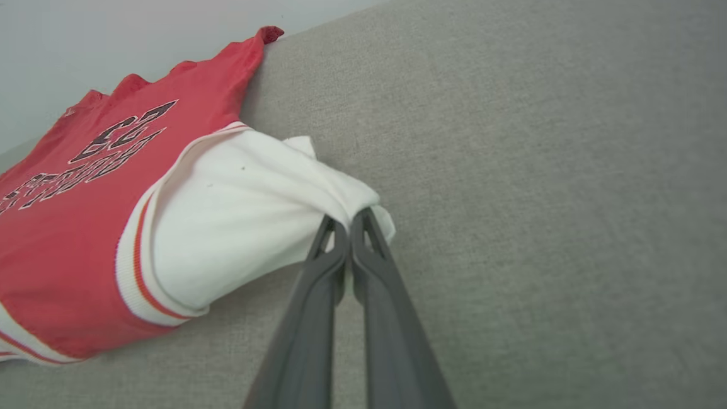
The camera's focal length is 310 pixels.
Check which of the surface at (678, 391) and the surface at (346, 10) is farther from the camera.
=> The surface at (346, 10).
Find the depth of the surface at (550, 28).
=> Approximately 228mm.
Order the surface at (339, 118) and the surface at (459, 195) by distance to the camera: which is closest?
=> The surface at (459, 195).
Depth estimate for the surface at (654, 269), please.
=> Approximately 133mm.
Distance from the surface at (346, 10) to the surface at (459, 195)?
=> Approximately 451mm.
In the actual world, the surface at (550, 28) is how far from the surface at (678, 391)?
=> Approximately 234mm.
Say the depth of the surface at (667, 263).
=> Approximately 132mm.
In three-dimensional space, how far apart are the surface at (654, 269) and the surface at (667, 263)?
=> Approximately 6mm.
